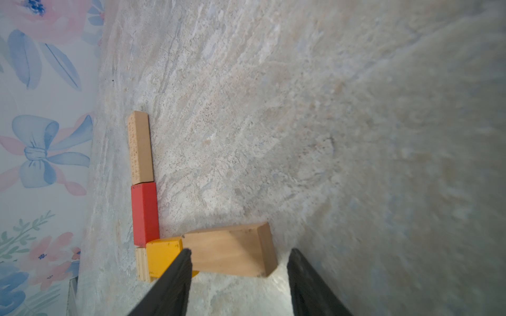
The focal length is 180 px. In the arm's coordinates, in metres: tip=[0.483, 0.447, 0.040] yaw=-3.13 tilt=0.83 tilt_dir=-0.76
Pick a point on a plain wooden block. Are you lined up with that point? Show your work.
Plain wooden block: at (234, 250)
Going straight down, the gripper lands at: (248, 255)
Offset right in the image ~ -0.011 m
Offset up in the image ~ -0.001 m
Image right, in the arm's axes = (cos(yaw), sin(yaw)) = (cos(-3.13), sin(-3.13)) = (-1.000, -0.012)
Image up, in the arm's axes = (-sin(yaw), cos(yaw)) = (0.012, -1.000)
Move = offset right * image right + offset up * image up = -0.011 * (-1.000, -0.012) + (-0.001) * (0.012, -1.000) = (0.011, 0.001) m
New position = tip + move = (0.483, 0.447) + (0.011, 0.001) = (0.494, 0.448) m
Length of the move = sqrt(0.011**2 + 0.001**2) = 0.011 m
Lined up (within 0.02 m)? 0.011 < 0.02, so yes
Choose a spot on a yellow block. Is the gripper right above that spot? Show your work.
Yellow block: at (162, 249)
Going straight down, the gripper lands at: (248, 255)
Offset right in the image ~ -0.092 m
Offset up in the image ~ -0.020 m (measured in the arm's xy plane; from this camera angle, the point appears above the landing spot)
Image right, in the arm's axes = (cos(yaw), sin(yaw)) = (cos(-3.13), sin(-3.13)) = (-1.000, -0.012)
Image up, in the arm's axes = (-sin(yaw), cos(yaw)) = (0.012, -1.000)
Move = offset right * image right + offset up * image up = -0.092 * (-1.000, -0.012) + (-0.020) * (0.012, -1.000) = (0.092, 0.021) m
New position = tip + move = (0.483, 0.447) + (0.092, 0.021) = (0.575, 0.468) m
Length of the move = sqrt(0.092**2 + 0.021**2) = 0.094 m
Lined up (within 0.02 m)? 0.094 >= 0.02, so no
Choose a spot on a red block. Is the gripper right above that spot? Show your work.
Red block: at (145, 204)
Going straight down, the gripper lands at: (248, 255)
Offset right in the image ~ -0.130 m
Offset up in the image ~ 0.012 m
Image right, in the arm's axes = (cos(yaw), sin(yaw)) = (cos(-3.13), sin(-3.13)) = (-1.000, -0.012)
Image up, in the arm's axes = (-sin(yaw), cos(yaw)) = (0.012, -1.000)
Move = offset right * image right + offset up * image up = -0.130 * (-1.000, -0.012) + 0.012 * (0.012, -1.000) = (0.130, -0.010) m
New position = tip + move = (0.483, 0.447) + (0.130, -0.010) = (0.613, 0.437) m
Length of the move = sqrt(0.130**2 + (-0.010)**2) = 0.130 m
Lined up (within 0.02 m)? 0.130 >= 0.02, so no
